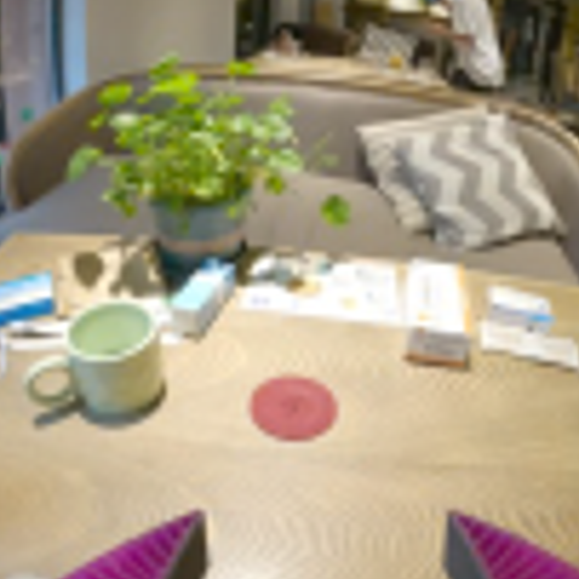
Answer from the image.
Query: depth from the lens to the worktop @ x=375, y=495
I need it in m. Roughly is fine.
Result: approx. 0.42 meters
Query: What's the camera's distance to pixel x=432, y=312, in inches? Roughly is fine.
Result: approx. 23 inches
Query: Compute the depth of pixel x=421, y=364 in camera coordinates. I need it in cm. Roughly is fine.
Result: approx. 58 centimeters
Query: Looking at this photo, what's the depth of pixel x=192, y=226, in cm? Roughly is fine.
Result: approx. 65 centimeters
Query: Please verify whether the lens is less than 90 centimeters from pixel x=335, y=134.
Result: no
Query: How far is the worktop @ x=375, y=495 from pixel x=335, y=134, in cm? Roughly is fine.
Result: approx. 137 centimeters
